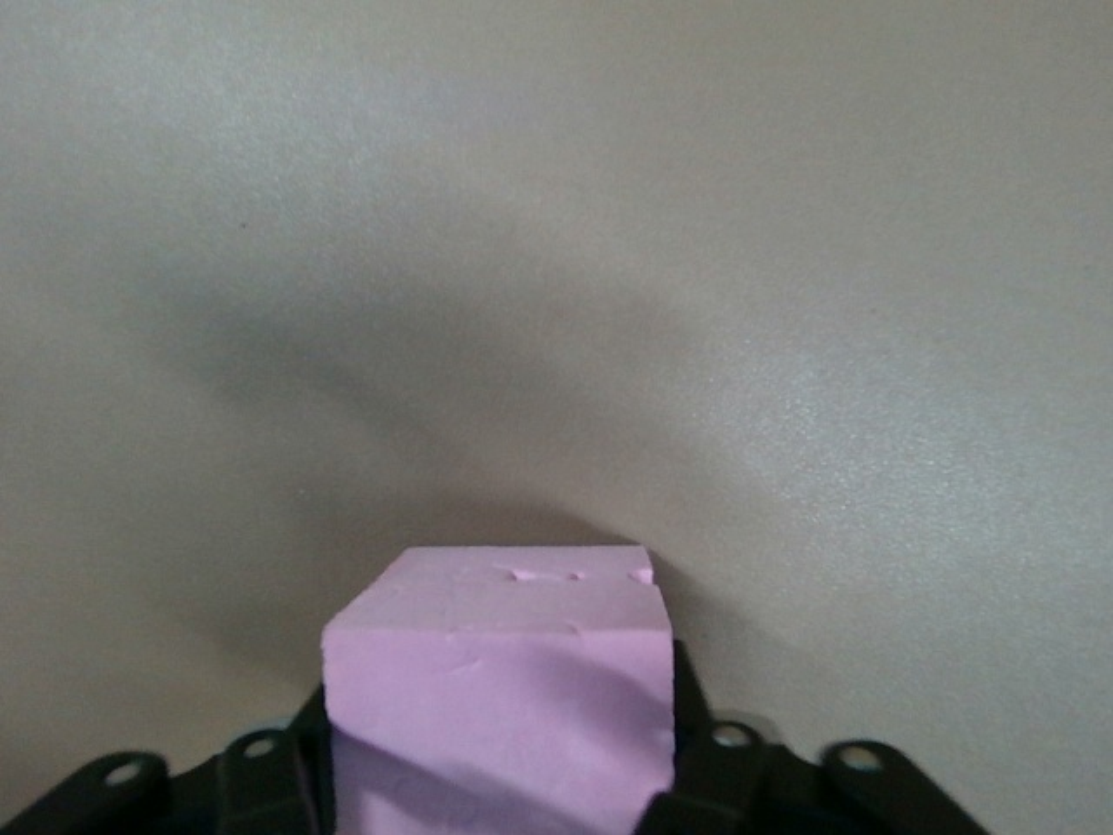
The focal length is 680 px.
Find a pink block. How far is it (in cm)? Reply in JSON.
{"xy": [499, 677], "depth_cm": 11.8}
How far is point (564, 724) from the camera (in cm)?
11.7
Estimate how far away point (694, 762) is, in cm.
10.5
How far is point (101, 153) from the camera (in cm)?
17.8
